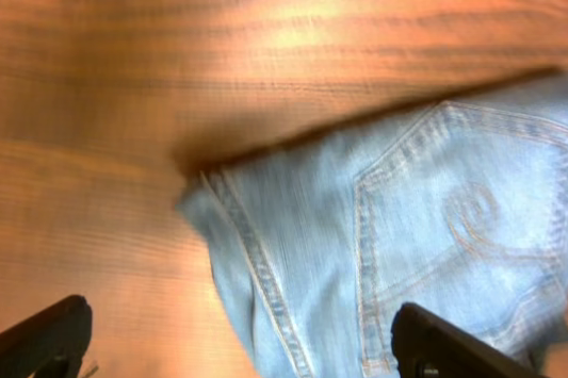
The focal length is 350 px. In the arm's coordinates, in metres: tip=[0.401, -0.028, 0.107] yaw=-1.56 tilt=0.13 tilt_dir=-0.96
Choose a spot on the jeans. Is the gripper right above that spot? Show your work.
Jeans: pixel (403, 234)
Going straight down, the gripper lands at: (221, 176)
Gap right in the image ≈ 0.121 m
Gap up in the image ≈ -0.044 m
Image right, in the arm's axes = (cos(yaw), sin(yaw)) = (cos(-1.56), sin(-1.56)) = (0.011, -1.000)
Image up, in the arm's axes = (-sin(yaw), cos(yaw)) = (1.000, 0.011)
Move = gap right · image right + gap up · image up = 0.121 · (0.011, -1.000) + (-0.044) · (1.000, 0.011) = (-0.043, -0.121) m
Goal = tip + move = (0.401, -0.028) + (-0.043, -0.121) = (0.358, -0.149) m
Length of the move = √((-0.043)² + (-0.121)²) = 0.128 m
Lined up (within 0.02 m)? 0.128 ≥ 0.02, so no
